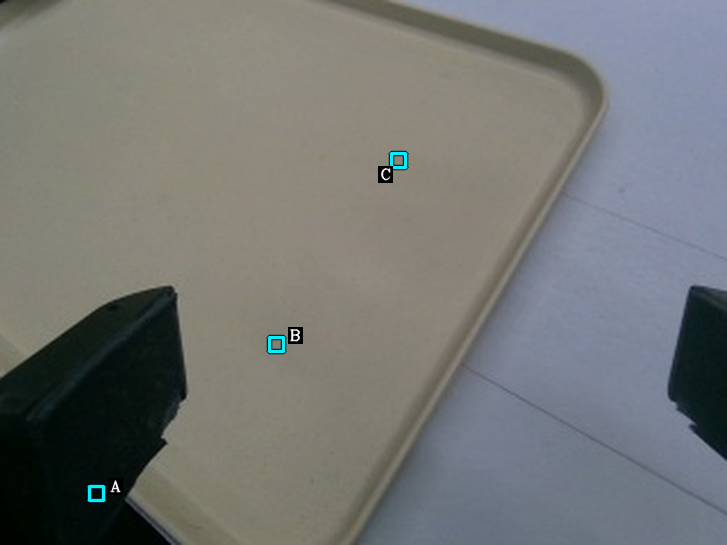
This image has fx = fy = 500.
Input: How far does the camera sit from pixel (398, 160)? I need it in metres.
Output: Around 0.246 m.
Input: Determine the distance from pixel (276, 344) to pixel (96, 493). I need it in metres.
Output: It's about 0.144 m.
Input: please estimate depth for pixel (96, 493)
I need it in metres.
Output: Roughly 0.066 m.
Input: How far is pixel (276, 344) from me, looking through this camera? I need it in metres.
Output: Around 0.210 m.
